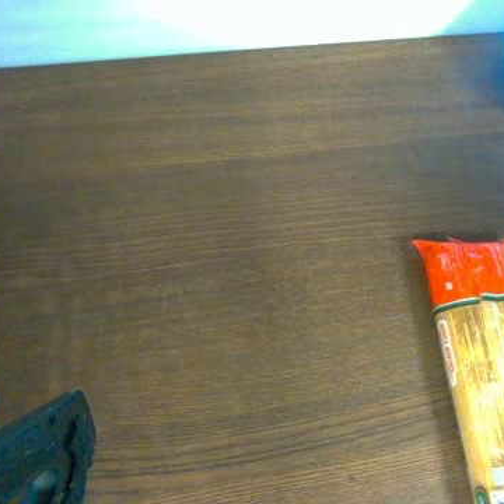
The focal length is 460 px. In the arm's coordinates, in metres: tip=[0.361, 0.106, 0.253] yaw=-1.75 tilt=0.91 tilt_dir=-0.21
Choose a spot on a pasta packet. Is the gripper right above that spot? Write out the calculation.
Pasta packet: pixel (493, 366)
Spot straight below the gripper: (299, 458)
Error right in the picture ≈ 0.142 m
Error up in the picture ≈ 0.063 m
Picture right, in the arm's axes = (cos(yaw), sin(yaw)) = (cos(-1.75), sin(-1.75)) = (-0.178, -0.984)
Picture up, in the arm's axes = (-sin(yaw), cos(yaw)) = (0.984, -0.178)
Move = error right · picture right + error up · picture up = 0.142 · (-0.178, -0.984) + 0.063 · (0.984, -0.178) = (0.037, -0.151) m
New position = tip + move = (0.361, 0.106) + (0.037, -0.151) = (0.398, -0.045) m
Length of the move = √(0.037² + (-0.151)²) = 0.155 m
Lined up (within 0.02 m)? 0.155 ≥ 0.02, so no
